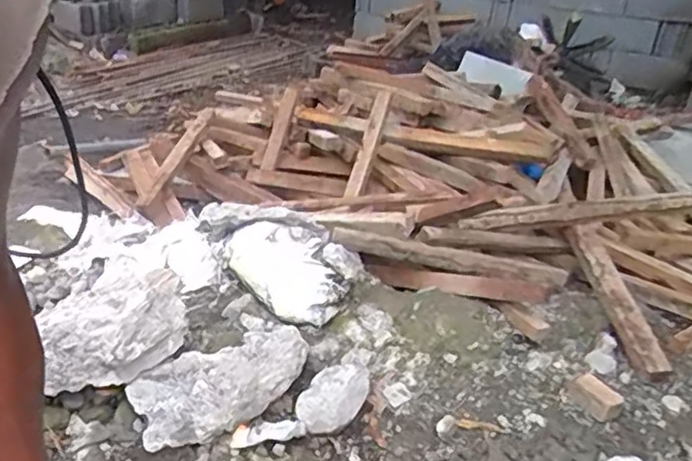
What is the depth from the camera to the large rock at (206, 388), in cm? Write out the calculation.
Edges: (133, 409), (308, 349)
Actual size across the line of sight ≈ 38.3 cm
Size in the image = √((308 − 133)² + (409 − 349)²) = 185 px
Focal length ≈ 630 px
Depth = focal length × actual size ÷ size in the image = 630 × 38.3 ÷ 185 = 130.4 cm
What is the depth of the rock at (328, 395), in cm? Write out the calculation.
Edges: (362, 365), (307, 433)
Actual size across the line of sight ≈ 17.6 cm
Size in the image = √((362 − 307)² + (433 − 365)²) = 87 px
Depth = focal length × actual size ÷ size in the image = 630 × 17.6 ÷ 87 = 127.4 cm
